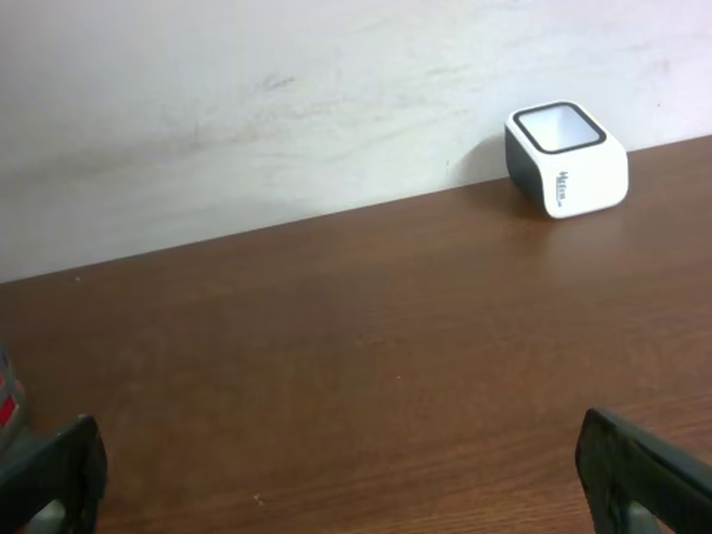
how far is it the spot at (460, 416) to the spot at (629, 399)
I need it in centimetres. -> 10.4 cm.
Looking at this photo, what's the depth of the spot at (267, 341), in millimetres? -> 422 mm.
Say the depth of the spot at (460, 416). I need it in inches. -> 12.4 in.
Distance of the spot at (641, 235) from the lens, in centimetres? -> 45.7 cm.
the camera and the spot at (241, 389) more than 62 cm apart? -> No.
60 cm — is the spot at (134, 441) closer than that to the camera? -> Yes.
